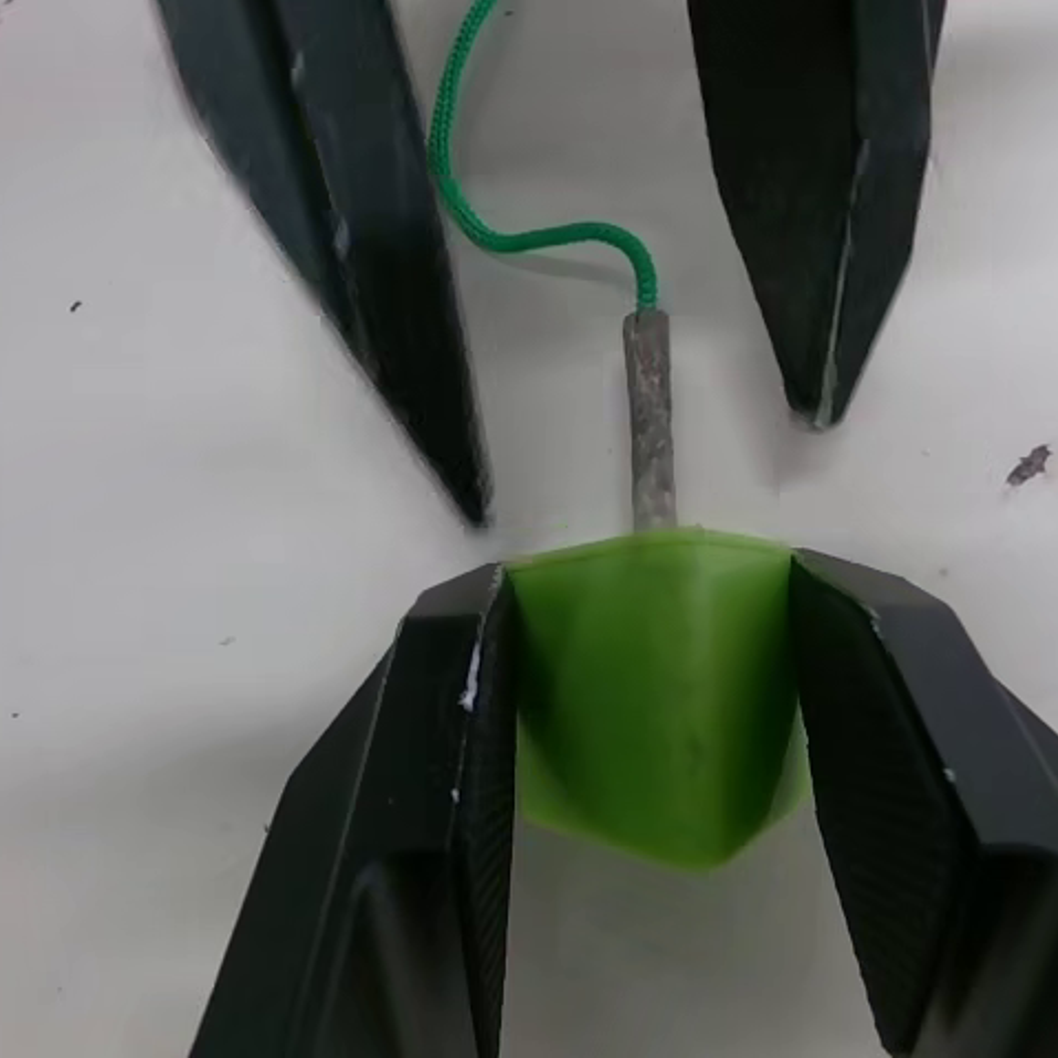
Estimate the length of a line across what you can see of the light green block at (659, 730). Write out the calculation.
Physical size ~ 3.1 cm
Endpoints: (646, 533), (669, 864)
Apparent size = sqrt((669 - 646)**2 + (864 - 533)**2) = 332 px
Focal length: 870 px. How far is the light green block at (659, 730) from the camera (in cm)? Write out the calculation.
Depth = focal length * physical size / apparent size = 870 * 3.1 / 332 = 8.1 cm
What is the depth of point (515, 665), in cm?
9.2
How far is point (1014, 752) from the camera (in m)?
0.061
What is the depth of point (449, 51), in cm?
12.1
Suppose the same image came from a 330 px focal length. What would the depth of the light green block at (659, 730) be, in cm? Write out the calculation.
Depth = focal length * physical size / apparent size = 330 * 3.1 / 332 = 3.1 cm
